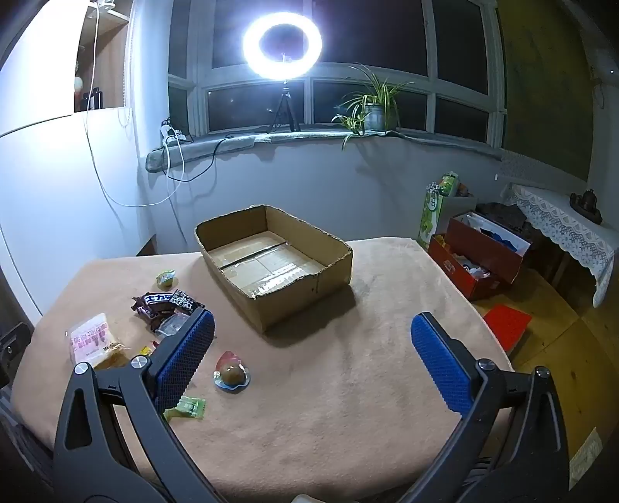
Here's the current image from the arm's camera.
The z-distance from the camera to the spot at pixel x=156, y=136 is 78 centimetres.
Seen from the camera, the spot at pixel x=187, y=154 lies at a depth of 70 centimetres.
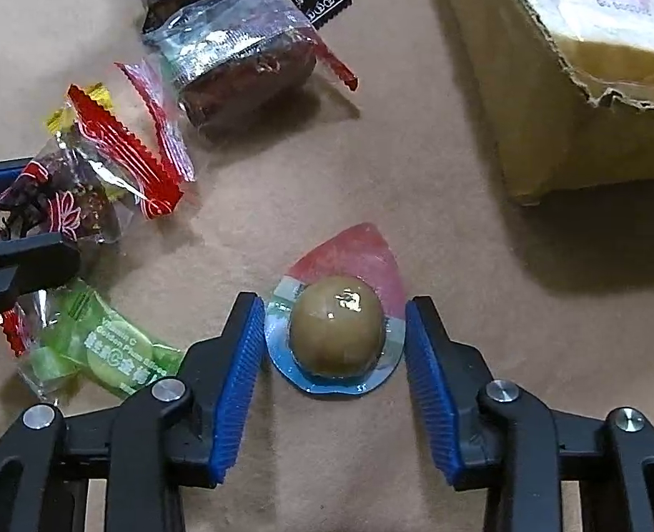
The z-distance from the camera to the spot at pixel x=181, y=357 is 13 centimetres.
Seen from the camera, the spot at pixel x=141, y=55 lies at a depth of 16 centimetres.
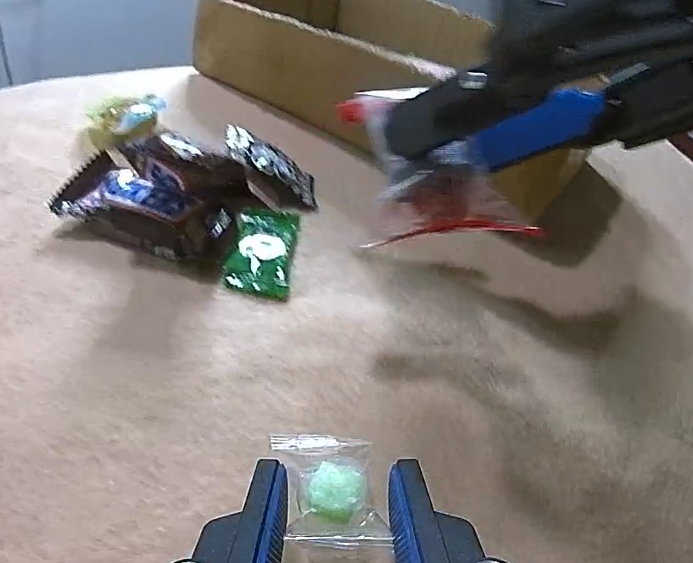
The z-distance from the camera to the spot at pixel x=332, y=353 is 18 centimetres.
Seen from the camera, the spot at pixel x=477, y=21 lies at a depth of 36 centimetres.
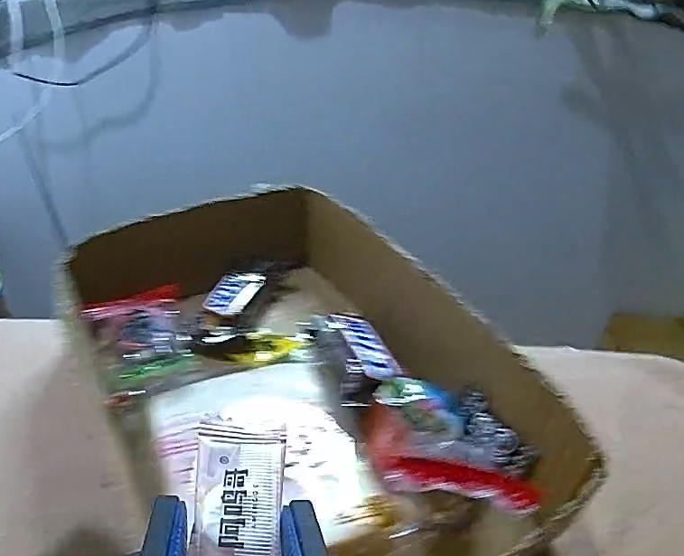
The z-distance from the camera to the spot at pixel x=93, y=325 is 28 centimetres.
Seen from the camera, the spot at pixel x=641, y=242 lies at a depth of 73 centimetres.
